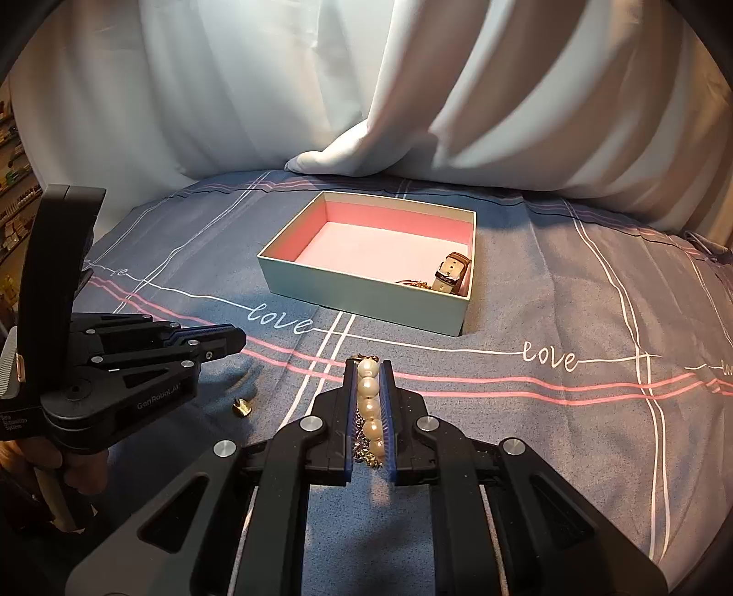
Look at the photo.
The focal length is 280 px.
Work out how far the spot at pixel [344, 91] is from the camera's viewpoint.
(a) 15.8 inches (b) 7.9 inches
a
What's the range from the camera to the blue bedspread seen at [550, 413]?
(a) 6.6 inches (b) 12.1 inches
a
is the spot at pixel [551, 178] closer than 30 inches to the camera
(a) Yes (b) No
a
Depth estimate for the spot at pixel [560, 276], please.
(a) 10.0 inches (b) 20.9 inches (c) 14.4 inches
a
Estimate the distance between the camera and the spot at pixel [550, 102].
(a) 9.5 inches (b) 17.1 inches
a
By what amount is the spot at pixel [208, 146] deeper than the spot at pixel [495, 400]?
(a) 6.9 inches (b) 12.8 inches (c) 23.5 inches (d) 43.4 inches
b
